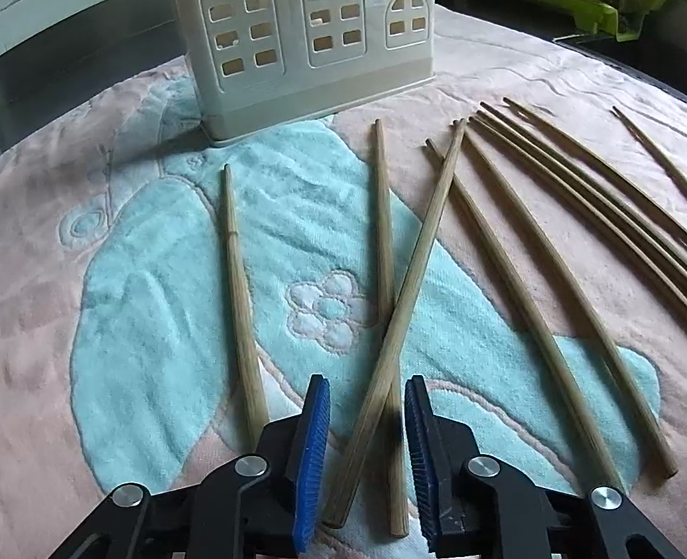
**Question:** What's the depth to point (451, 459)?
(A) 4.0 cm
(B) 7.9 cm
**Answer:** (B) 7.9 cm

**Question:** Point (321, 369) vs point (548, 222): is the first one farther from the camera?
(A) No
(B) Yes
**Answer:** (A) No

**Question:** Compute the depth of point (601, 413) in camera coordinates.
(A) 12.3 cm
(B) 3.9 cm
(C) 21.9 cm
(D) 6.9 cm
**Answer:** (A) 12.3 cm

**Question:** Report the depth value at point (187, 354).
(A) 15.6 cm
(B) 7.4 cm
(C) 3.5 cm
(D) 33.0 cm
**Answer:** (A) 15.6 cm

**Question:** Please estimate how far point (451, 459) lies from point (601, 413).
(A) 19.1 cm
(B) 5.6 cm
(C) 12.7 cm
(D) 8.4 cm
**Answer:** (D) 8.4 cm

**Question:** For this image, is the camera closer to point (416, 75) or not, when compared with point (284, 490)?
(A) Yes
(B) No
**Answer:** (B) No

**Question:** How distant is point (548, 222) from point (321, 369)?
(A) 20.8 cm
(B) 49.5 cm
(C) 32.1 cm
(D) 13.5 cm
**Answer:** (D) 13.5 cm

